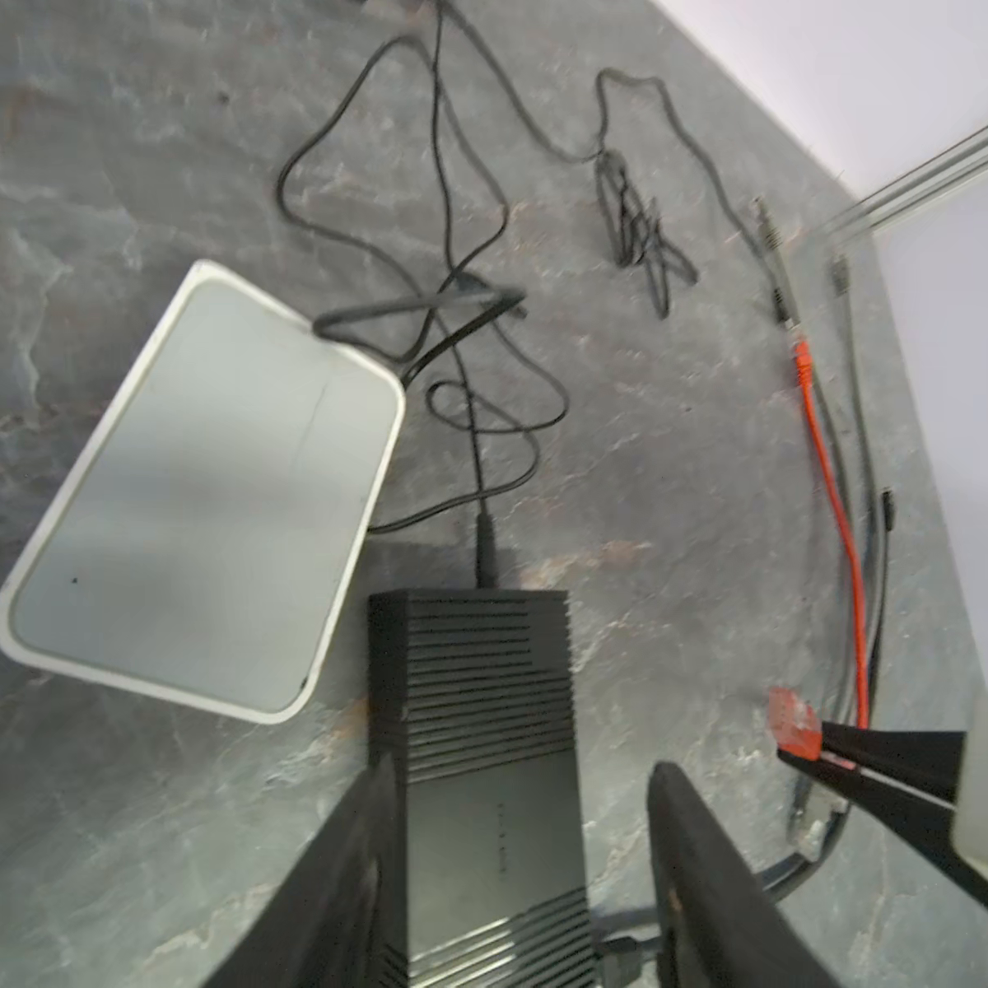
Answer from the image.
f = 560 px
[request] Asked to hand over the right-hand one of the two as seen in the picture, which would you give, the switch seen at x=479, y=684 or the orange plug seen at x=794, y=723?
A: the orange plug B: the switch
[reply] A
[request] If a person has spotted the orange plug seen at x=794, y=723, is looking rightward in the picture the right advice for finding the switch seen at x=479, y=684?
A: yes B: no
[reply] B
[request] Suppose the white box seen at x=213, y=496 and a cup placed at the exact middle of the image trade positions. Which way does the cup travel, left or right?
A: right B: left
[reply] B
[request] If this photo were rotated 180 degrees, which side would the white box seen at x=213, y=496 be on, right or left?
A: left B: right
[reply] B
